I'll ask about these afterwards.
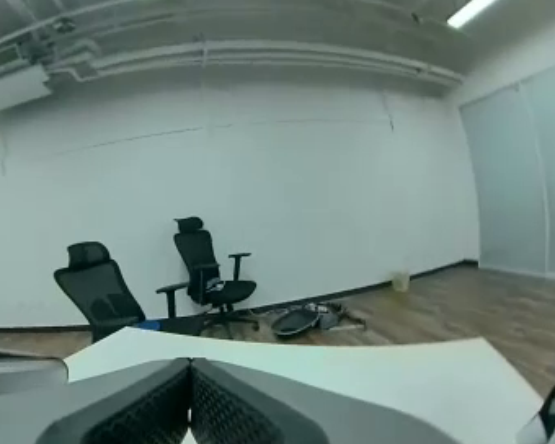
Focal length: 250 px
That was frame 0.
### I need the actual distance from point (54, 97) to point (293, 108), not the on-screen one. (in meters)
~2.80 m

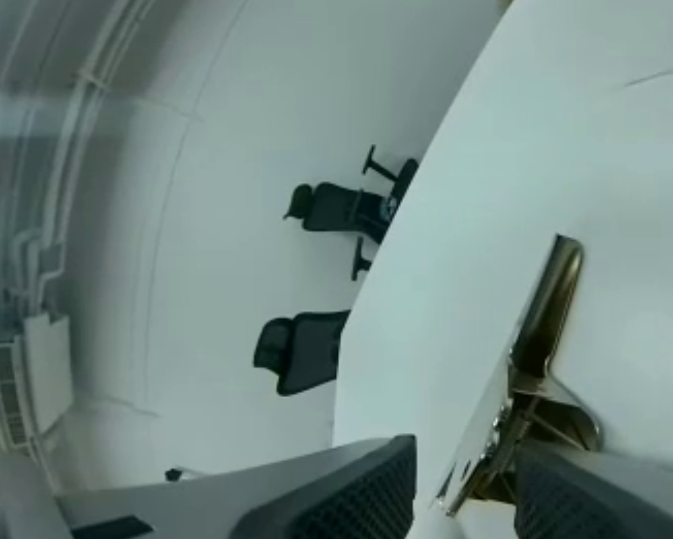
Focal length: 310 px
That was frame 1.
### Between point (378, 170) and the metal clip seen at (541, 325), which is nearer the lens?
the metal clip seen at (541, 325)

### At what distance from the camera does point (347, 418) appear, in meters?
~0.50 m

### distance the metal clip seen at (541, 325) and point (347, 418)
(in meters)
~0.45 m

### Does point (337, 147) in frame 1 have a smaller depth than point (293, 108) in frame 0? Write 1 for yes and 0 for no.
1

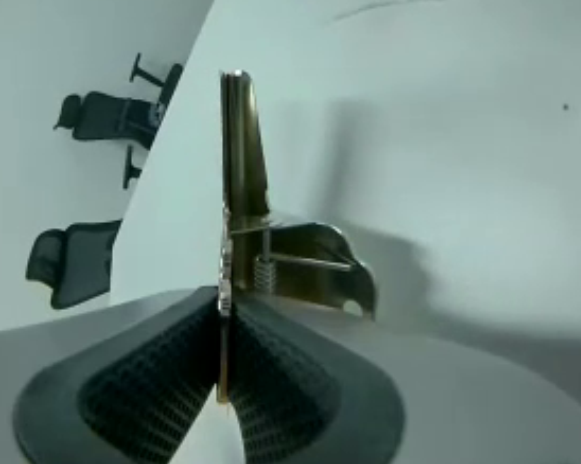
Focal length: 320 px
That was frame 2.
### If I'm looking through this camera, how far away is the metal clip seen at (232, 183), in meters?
~0.13 m

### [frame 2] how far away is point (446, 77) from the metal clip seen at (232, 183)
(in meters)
~0.10 m

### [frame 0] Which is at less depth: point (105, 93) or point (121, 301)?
point (121, 301)

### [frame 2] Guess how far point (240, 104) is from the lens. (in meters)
~0.12 m

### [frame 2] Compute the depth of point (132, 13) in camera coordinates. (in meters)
~1.84 m

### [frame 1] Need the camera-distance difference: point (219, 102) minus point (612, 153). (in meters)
~2.23 m

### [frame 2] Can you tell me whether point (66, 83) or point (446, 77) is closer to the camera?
point (446, 77)

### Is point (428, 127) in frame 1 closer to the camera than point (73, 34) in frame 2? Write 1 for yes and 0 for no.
0

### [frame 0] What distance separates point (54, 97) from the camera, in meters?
~1.87 m

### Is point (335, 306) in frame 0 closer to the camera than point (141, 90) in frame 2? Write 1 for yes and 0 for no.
0

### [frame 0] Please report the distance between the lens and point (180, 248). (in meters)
~2.10 m

